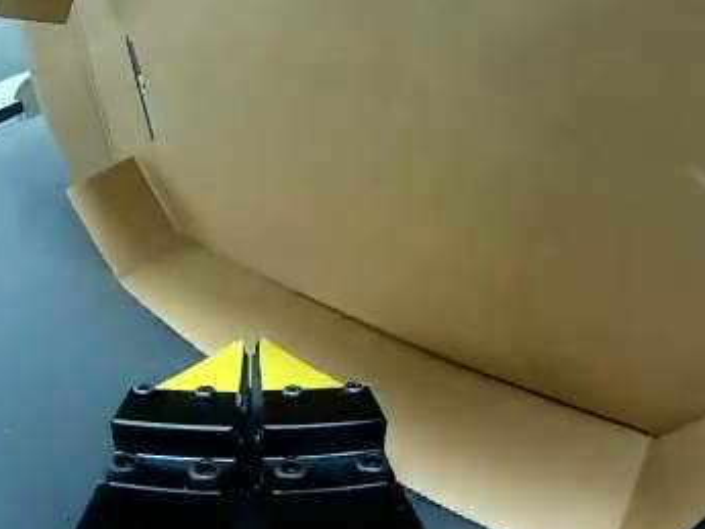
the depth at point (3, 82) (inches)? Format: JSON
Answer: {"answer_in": 66.8}
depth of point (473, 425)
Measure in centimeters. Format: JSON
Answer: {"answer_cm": 9.3}
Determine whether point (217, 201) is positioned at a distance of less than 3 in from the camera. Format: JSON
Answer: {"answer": false}
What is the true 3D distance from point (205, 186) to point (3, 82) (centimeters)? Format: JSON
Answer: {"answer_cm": 265.5}
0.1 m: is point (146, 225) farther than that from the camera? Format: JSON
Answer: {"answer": true}
